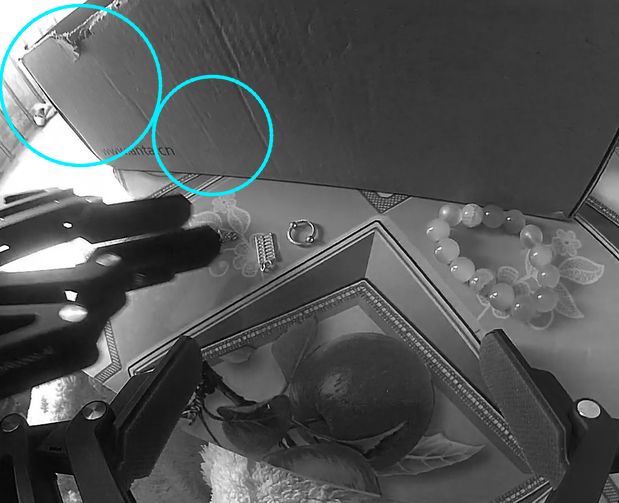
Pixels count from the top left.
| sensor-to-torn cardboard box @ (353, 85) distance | 104 mm |
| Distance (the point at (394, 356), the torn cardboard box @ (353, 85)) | 95 mm |
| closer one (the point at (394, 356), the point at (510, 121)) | the point at (510, 121) |
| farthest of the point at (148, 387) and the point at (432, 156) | the point at (432, 156) |
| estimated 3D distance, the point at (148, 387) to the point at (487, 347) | 105 mm |
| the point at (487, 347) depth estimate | 100 mm |
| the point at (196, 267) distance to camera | 140 mm |
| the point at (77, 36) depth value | 108 mm |
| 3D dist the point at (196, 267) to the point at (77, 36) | 123 mm |
